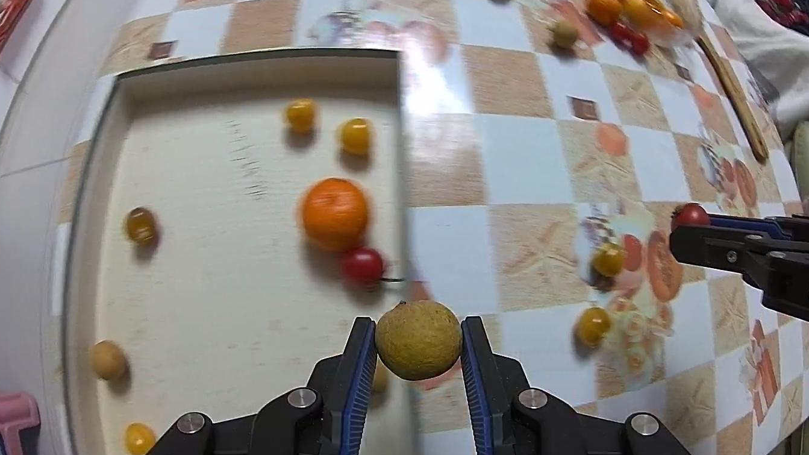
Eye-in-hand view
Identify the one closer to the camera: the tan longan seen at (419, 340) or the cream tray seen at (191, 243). the tan longan
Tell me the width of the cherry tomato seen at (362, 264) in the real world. 0.02m
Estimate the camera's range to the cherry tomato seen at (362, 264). The depth is 0.19m.
